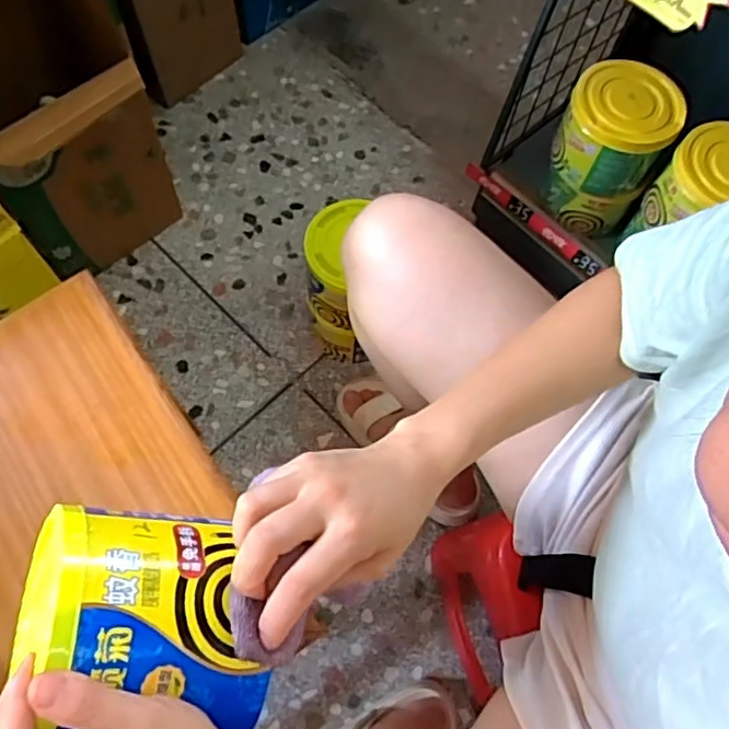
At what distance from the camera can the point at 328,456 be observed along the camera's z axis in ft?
1.257

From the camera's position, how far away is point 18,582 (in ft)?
1.567

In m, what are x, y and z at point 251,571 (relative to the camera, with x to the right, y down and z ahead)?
(-0.058, 0.106, 0.330)

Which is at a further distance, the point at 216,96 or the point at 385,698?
the point at 216,96

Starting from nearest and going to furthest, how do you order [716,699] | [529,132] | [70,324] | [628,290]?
[716,699] → [628,290] → [70,324] → [529,132]

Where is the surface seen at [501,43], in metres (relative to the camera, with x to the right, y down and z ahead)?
(0.284, -0.665, 1.330)

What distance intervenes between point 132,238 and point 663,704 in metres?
0.973

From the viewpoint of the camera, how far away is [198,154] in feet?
3.778

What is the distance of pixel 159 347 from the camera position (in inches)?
39.48

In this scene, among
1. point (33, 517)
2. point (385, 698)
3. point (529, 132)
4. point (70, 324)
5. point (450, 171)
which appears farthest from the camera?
point (450, 171)

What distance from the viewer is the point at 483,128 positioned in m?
1.228

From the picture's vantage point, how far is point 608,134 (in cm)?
76.7

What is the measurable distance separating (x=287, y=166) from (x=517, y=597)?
83.0 centimetres

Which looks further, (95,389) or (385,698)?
(385,698)

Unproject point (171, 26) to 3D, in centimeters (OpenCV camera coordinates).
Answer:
(-32.4, -56.6, 107.7)

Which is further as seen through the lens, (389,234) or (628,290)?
(389,234)

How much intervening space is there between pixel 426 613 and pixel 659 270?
2.090 ft

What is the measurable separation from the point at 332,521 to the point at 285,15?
4.049 feet

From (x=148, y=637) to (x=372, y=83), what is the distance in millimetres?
1147

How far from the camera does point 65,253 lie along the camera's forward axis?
3.101 feet

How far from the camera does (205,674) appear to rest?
33.3 centimetres

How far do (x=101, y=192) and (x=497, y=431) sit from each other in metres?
0.744

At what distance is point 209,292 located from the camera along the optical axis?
104.9 centimetres
